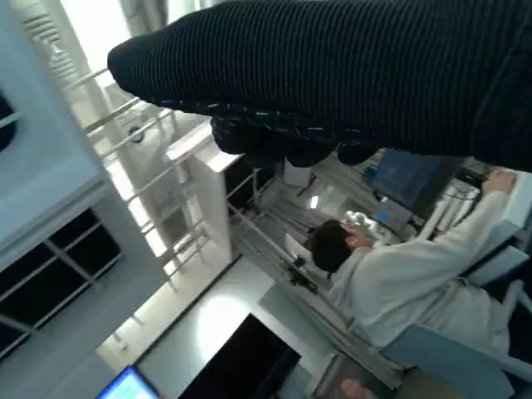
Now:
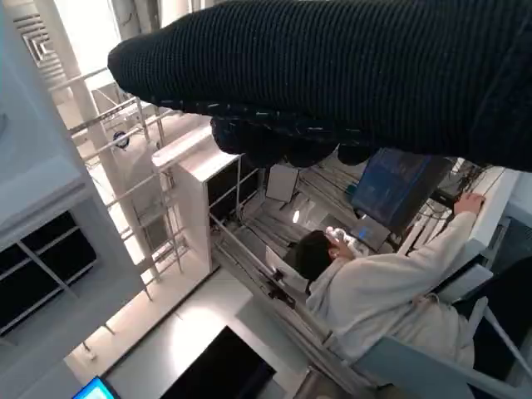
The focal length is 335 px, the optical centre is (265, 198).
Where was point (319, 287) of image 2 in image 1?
[341, 278]
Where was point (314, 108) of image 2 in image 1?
on the gripper
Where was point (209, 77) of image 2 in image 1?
on the gripper
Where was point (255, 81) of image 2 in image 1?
on the gripper
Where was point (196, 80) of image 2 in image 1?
on the gripper
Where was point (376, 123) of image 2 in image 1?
on the gripper
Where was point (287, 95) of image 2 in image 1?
on the gripper
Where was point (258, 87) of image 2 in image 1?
on the gripper
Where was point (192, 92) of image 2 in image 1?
on the gripper
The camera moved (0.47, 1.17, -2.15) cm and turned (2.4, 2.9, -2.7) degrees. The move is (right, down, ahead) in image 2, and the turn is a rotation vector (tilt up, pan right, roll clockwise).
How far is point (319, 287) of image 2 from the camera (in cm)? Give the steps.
Match in image 1: (341, 278)
Lens distortion: small
Without the rotation = (341, 278) rotated by (-2.4, -2.9, 2.7) degrees = (320, 295)
Disparity in y = 295 − 287 = 8 px, too small to triangulate
Estimated depth ≈ 116.1 cm
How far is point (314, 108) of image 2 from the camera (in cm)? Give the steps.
Match in image 1: it moves with the camera, so can't triangulate
Estimated depth ≈ 6.5 cm
